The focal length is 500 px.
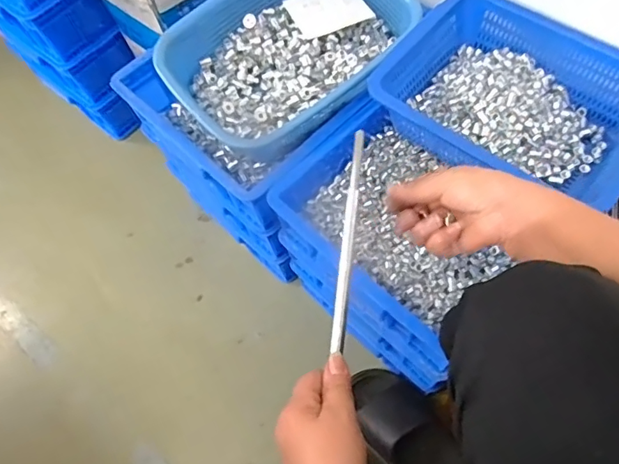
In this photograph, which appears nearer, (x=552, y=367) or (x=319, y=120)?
(x=552, y=367)

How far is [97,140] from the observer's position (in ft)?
3.621

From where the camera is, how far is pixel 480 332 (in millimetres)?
334

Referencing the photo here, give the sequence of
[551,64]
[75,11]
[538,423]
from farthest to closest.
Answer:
[75,11] > [551,64] > [538,423]

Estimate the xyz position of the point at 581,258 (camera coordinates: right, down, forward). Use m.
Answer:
(0.213, 0.021, 0.373)

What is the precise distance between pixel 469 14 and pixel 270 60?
0.283 meters

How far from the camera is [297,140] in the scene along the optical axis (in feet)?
2.254

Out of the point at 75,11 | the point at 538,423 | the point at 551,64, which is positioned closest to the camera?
the point at 538,423

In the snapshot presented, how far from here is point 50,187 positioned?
1.048m

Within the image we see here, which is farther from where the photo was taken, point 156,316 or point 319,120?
point 156,316

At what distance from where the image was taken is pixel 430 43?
65.4cm

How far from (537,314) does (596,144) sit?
0.391m

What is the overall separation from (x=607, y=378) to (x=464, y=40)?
51.4 cm

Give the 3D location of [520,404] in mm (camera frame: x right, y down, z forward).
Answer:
(142, 116, 321)

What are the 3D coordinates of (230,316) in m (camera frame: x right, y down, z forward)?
(-0.135, 0.148, 0.879)

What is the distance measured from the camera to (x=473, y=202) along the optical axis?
426 millimetres

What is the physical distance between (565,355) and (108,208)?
914mm

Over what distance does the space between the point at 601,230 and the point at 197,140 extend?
56.5 cm

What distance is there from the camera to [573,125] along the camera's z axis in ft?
2.038

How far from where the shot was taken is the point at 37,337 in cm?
88.8

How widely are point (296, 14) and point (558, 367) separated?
2.017 feet

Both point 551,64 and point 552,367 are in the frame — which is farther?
point 551,64

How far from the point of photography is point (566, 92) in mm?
640
